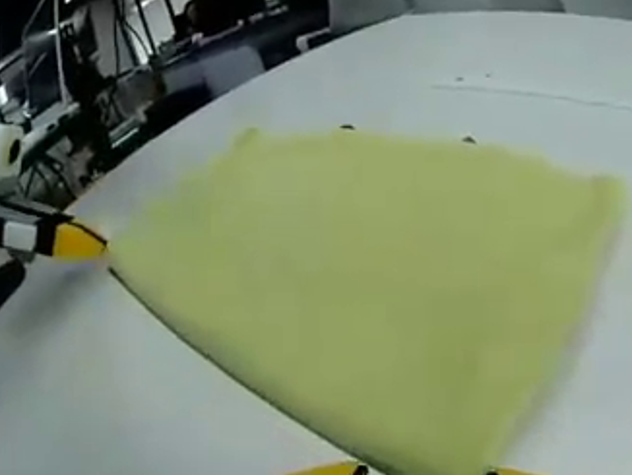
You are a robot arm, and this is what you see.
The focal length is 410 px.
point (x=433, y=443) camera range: 0.129 m
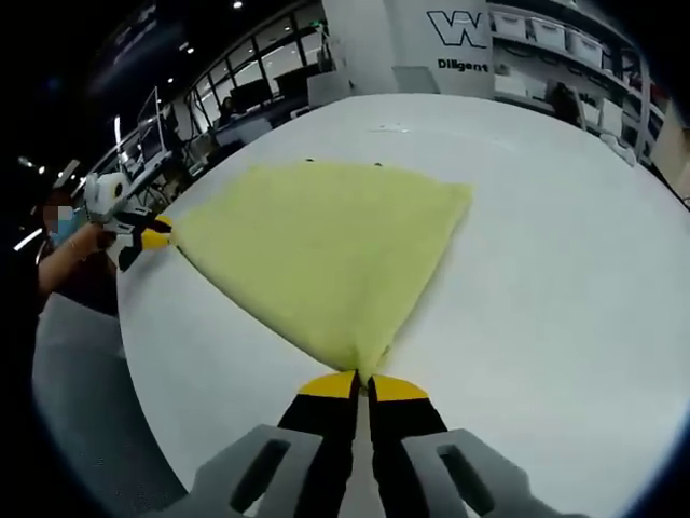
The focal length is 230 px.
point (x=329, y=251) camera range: 0.182 m
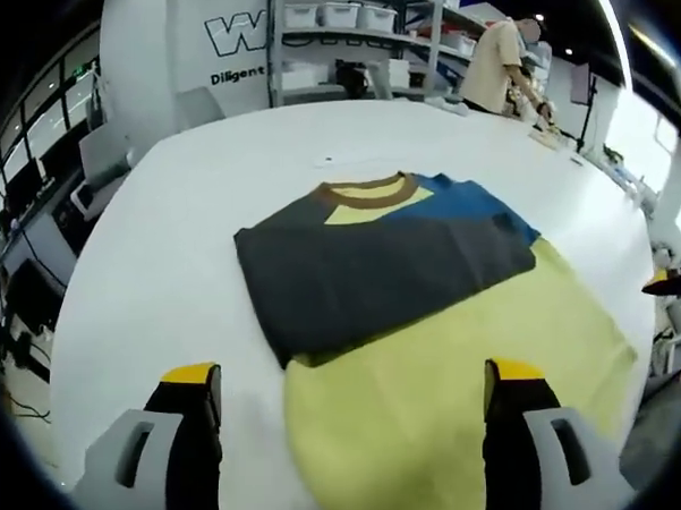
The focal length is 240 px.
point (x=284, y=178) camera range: 0.332 m
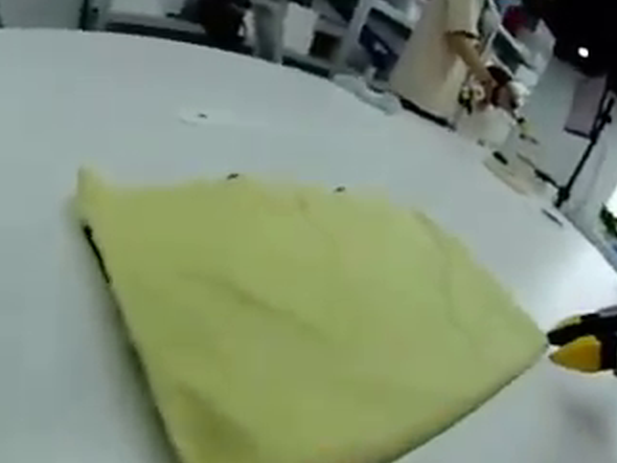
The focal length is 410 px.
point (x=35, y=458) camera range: 0.095 m
